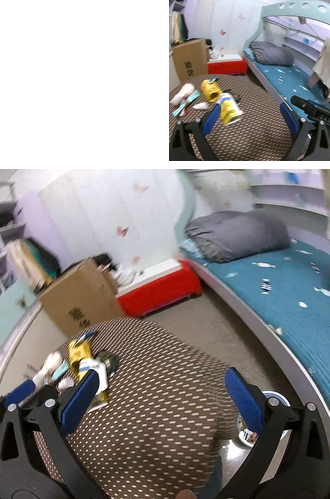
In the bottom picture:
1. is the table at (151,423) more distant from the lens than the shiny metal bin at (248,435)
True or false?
False
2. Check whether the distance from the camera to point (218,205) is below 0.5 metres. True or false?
False
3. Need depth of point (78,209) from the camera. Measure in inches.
39.3
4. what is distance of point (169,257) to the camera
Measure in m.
1.573
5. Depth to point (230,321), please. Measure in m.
1.209
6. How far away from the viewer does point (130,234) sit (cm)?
133.1
